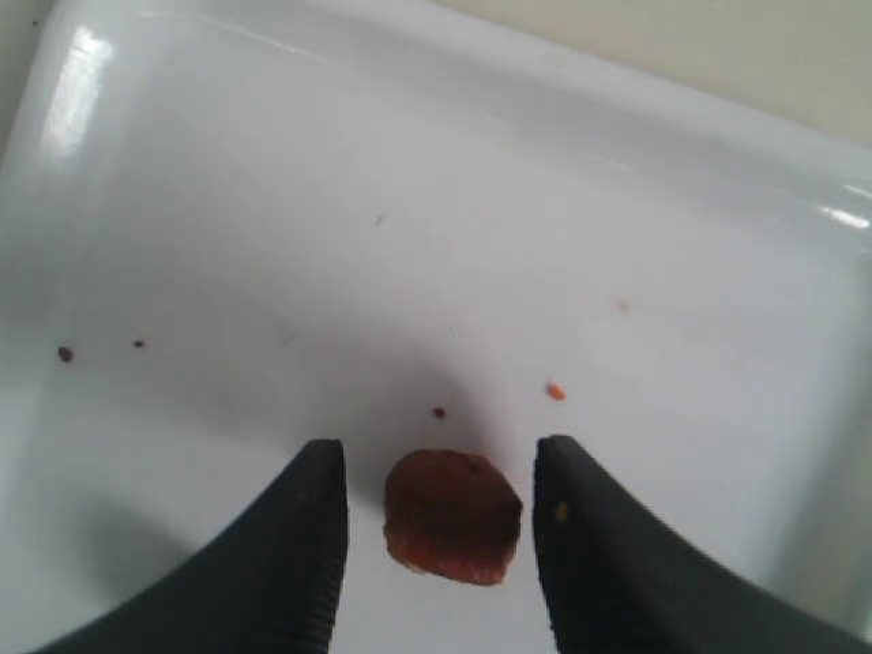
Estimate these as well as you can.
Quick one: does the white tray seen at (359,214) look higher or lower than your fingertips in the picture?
higher
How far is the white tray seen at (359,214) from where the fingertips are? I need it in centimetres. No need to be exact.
6
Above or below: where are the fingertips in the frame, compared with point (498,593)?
above
